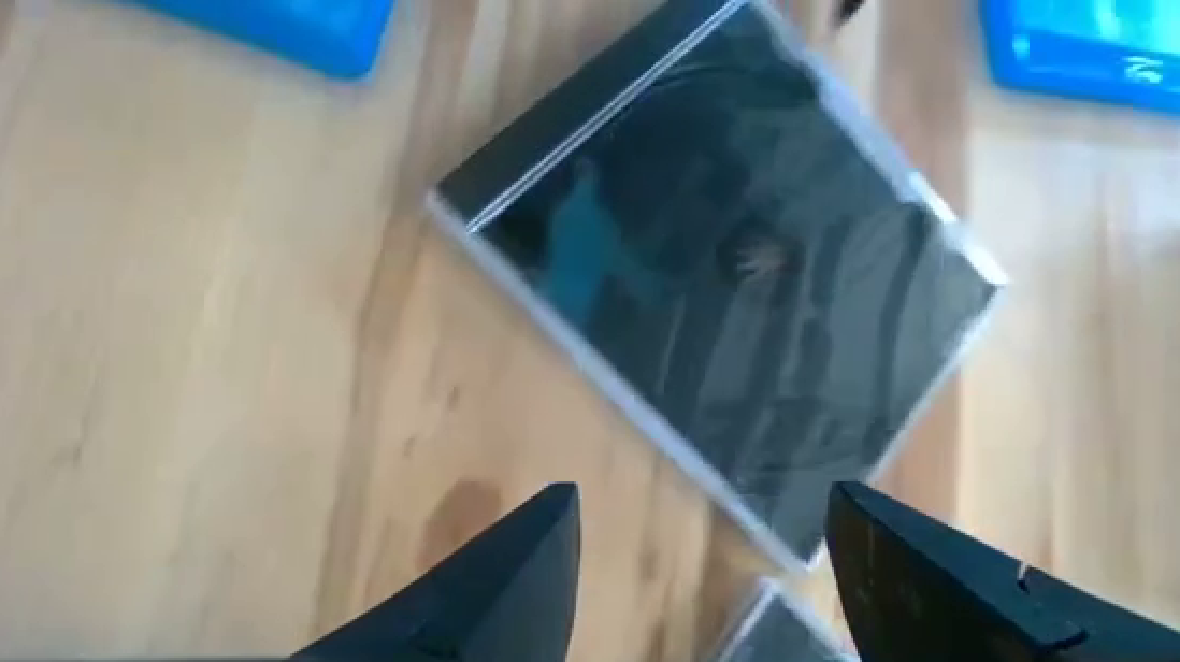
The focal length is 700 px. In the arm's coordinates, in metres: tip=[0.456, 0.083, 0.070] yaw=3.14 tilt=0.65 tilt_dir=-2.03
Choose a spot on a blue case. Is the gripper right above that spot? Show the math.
Blue case: at (1129, 52)
Where the gripper would land: (593, 522)
Error right in the picture ≈ 0.203 m
Error up in the picture ≈ 0.176 m
Picture right, in the arm's axes = (cos(yaw), sin(yaw)) = (cos(3.14), sin(3.14)) = (-1.000, 0.002)
Picture up, in the arm's axes = (-sin(yaw), cos(yaw)) = (-0.002, -1.000)
Move = error right * picture right + error up * picture up = 0.203 * (-1.000, 0.002) + 0.176 * (-0.002, -1.000) = (-0.203, -0.176) m
New position = tip + move = (0.456, 0.083) + (-0.203, -0.176) = (0.253, -0.093) m
Distance to move = sqrt((-0.203)^2 + (-0.176)^2) = 0.269 m
Lined up (within 0.02 m)? 0.269 >= 0.02, so no
